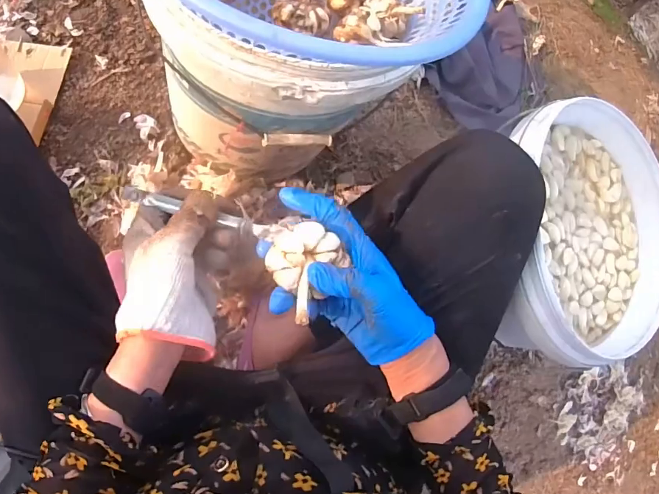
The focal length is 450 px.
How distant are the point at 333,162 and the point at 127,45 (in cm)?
42.0

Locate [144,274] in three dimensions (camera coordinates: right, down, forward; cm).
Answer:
(-13.7, 2.2, 31.8)

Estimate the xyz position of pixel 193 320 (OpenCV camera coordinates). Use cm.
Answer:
(-10.3, 5.8, 33.5)

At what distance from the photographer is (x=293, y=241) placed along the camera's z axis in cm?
34.7

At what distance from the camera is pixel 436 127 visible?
2.718 feet

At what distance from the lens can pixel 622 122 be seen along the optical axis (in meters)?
0.510

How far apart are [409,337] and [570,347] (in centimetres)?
21.3

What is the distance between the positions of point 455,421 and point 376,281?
14.5cm

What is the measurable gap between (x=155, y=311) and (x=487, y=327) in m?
0.277

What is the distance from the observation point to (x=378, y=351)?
14.22 inches

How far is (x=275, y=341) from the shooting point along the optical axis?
22.94 inches

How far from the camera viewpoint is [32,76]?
0.604 m

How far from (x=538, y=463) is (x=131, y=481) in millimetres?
879

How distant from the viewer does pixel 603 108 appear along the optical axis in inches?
20.30

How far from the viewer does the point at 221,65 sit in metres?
0.354

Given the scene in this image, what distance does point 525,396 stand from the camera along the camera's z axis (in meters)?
0.819

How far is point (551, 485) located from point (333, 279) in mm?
911

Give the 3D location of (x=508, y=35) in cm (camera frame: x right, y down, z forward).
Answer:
(41.9, -45.0, 87.0)
